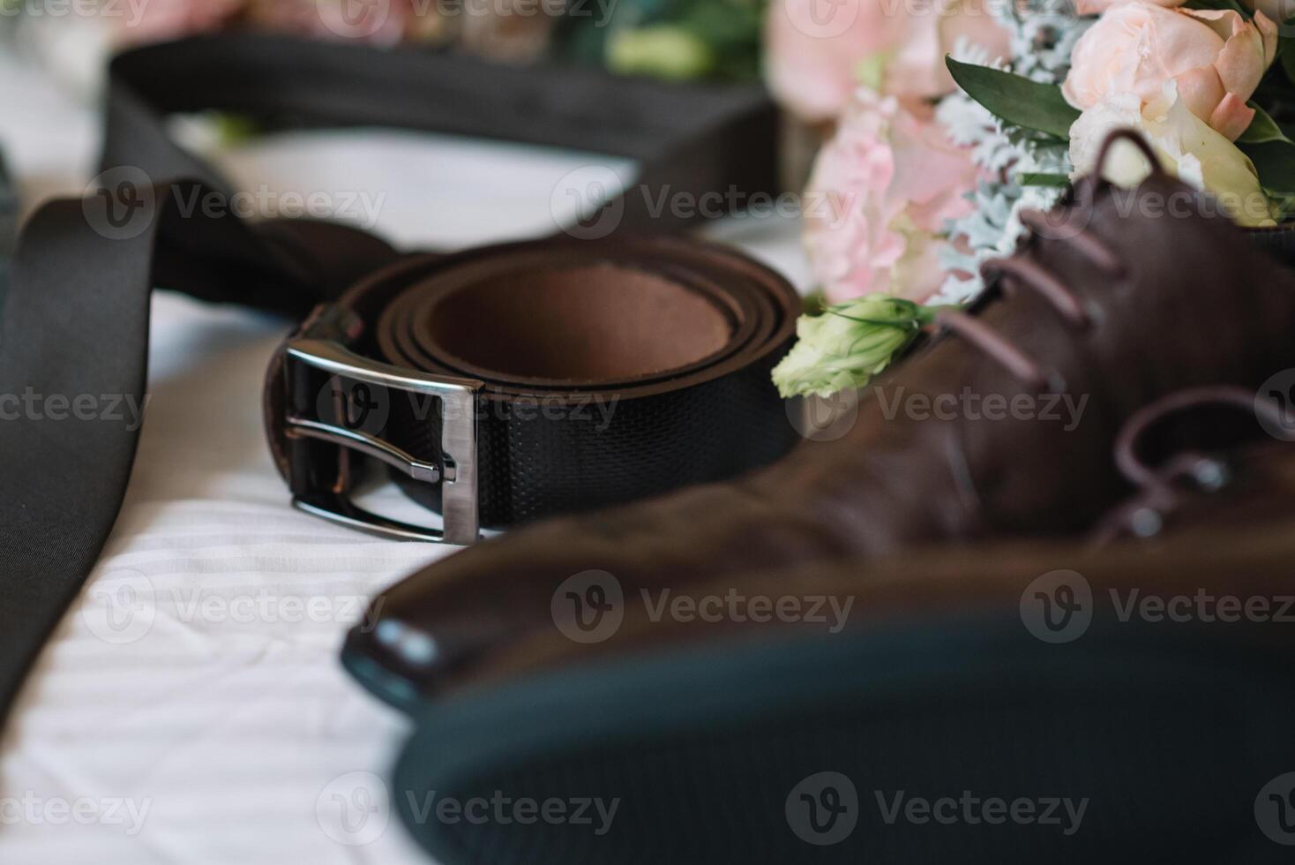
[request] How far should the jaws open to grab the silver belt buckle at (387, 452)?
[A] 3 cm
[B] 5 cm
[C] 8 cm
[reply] [B] 5 cm
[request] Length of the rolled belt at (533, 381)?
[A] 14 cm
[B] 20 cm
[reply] [A] 14 cm
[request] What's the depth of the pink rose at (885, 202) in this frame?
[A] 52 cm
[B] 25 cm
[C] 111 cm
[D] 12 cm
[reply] [A] 52 cm
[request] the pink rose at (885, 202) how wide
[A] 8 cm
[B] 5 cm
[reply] [B] 5 cm
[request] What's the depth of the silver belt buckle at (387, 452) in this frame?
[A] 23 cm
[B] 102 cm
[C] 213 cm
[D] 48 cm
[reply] [D] 48 cm
